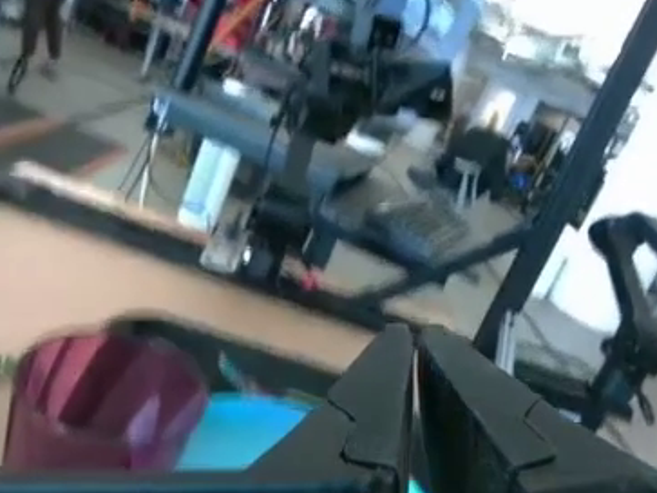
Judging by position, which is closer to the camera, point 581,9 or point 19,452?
point 19,452

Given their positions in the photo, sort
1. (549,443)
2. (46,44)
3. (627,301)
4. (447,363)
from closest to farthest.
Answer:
(549,443) < (447,363) < (627,301) < (46,44)

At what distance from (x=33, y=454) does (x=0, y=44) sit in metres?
6.104

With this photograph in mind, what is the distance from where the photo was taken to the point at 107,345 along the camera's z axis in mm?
341

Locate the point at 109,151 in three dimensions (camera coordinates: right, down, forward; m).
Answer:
(-1.566, -0.683, 4.307)

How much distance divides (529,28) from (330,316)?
4.578 m

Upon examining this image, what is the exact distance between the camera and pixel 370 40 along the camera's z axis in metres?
0.652

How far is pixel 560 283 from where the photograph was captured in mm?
4444

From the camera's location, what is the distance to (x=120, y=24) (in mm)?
5466

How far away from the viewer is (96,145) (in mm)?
4331

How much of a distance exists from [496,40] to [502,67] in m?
0.222

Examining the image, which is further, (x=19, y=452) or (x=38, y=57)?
(x=38, y=57)

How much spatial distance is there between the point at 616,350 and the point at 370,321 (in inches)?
17.13

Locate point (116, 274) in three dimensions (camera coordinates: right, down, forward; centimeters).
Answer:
(-27.5, 3.7, 78.2)

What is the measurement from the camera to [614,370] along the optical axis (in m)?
1.004

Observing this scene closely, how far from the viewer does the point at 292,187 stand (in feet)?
2.809

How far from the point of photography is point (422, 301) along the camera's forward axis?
3.702 ft

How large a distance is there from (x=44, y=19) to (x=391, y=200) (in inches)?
189.72

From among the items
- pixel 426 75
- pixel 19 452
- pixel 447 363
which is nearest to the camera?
pixel 447 363

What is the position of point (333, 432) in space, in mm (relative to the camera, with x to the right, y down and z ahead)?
(1, 21, 66)

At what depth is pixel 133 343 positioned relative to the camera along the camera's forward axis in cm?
34.6

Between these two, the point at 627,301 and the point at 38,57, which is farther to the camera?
the point at 38,57

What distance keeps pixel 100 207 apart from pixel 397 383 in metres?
0.963
